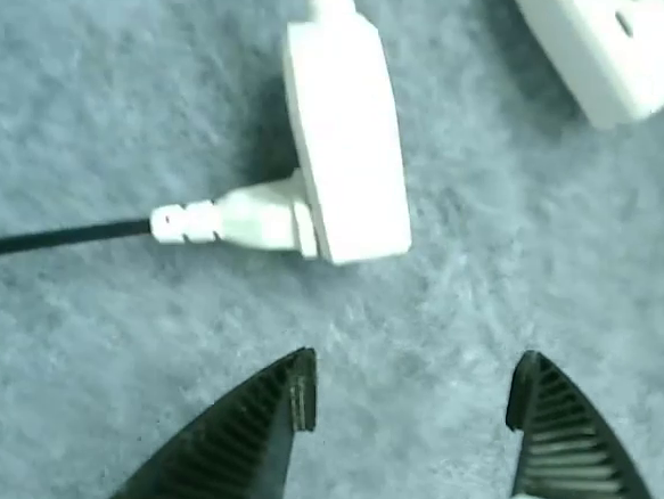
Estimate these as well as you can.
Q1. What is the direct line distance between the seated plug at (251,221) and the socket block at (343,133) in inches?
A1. Around 1.3 inches.

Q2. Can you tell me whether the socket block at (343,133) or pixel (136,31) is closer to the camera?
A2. The socket block at (343,133).

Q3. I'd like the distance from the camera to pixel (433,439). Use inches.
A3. Around 6.5 inches.

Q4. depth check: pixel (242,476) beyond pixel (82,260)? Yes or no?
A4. No.

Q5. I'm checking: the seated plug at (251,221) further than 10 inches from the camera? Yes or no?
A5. No.

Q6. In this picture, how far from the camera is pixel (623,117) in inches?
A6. Around 4.9 inches.

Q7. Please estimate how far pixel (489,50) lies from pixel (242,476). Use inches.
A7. Around 4.7 inches.

